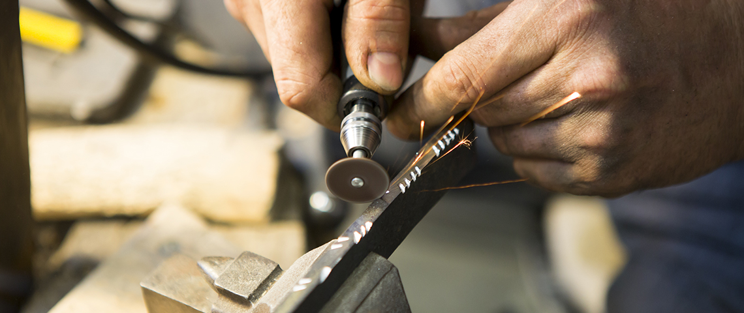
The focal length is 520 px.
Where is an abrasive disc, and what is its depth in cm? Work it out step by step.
Pixel: (357, 180)
Edges: (325, 177), (389, 182)
Span in pixels = sqrt((389 - 325)^2 + (182 - 177)^2) = 64 px
Real span: about 2.2 cm
Distance from the camera = focal length * real span / span in pixels = 520 * 2.2 / 64 = 17.9 cm
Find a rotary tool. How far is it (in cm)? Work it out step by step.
Pixel: (359, 145)
Edges: (356, 201), (361, 84)
Span in pixels = sqrt((361 - 356)^2 + (201 - 84)^2) = 117 px
Real span: about 4.4 cm
Distance from the camera = focal length * real span / span in pixels = 520 * 4.4 / 117 = 19.6 cm
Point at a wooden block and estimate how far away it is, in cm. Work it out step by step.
Pixel: (154, 171)
Edges: (31, 171), (277, 171)
Span in pixels = 277 - 31 = 246 px
Real span: about 16.2 cm
Distance from the camera = focal length * real span / span in pixels = 520 * 16.2 / 246 = 34.2 cm
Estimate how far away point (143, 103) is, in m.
0.47
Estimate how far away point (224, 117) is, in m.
0.47
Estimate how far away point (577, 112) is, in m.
0.22
